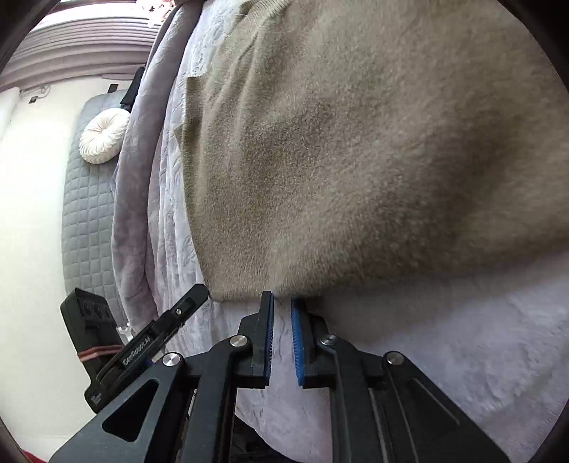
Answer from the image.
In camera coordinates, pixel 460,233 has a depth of 6.3 centimetres.
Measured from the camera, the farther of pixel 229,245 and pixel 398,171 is pixel 229,245.
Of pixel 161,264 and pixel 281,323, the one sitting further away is pixel 161,264.
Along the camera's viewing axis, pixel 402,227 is 7.6 centimetres out.
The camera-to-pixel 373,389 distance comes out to 6.1 centimetres.
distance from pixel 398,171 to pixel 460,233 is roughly 3.4 centimetres
